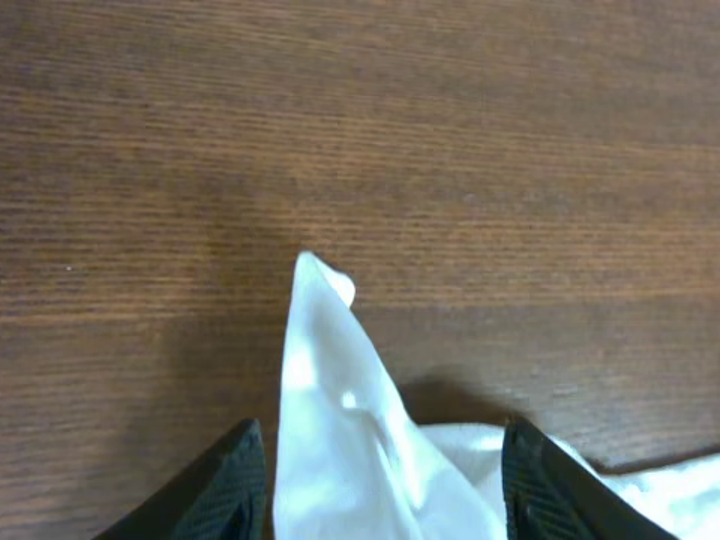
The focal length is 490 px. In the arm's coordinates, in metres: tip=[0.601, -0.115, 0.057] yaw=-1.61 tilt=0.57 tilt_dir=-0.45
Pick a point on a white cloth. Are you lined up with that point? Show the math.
White cloth: at (383, 479)
Where the gripper would land: (340, 393)
Offset right in the picture ≈ 0.013 m
Offset up in the picture ≈ -0.026 m
Picture right, in the arm's axes = (cos(yaw), sin(yaw)) = (cos(-1.61), sin(-1.61)) = (-0.039, -0.999)
Picture up, in the arm's axes = (-sin(yaw), cos(yaw)) = (0.999, -0.039)
Move = offset right × picture right + offset up × picture up = 0.013 × (-0.039, -0.999) + (-0.026) × (0.999, -0.039) = (-0.026, -0.012) m
Target = tip + move = (0.601, -0.115) + (-0.026, -0.012) = (0.575, -0.127) m
Distance to move = √((-0.026)² + (-0.012)²) = 0.029 m
Lined up (within 0.02 m)? 0.029 ≥ 0.02, so no
